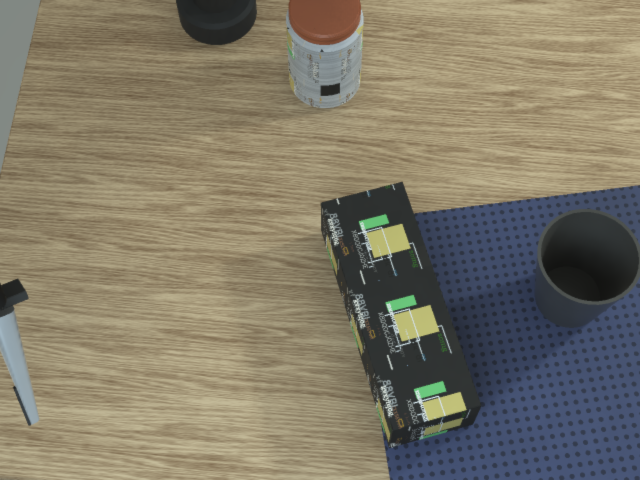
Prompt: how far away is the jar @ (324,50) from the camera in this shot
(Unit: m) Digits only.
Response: 1.005

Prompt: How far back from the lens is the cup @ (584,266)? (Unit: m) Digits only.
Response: 1.015

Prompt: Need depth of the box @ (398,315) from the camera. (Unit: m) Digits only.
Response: 0.944

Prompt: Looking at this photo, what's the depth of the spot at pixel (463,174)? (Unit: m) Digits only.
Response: 1.070

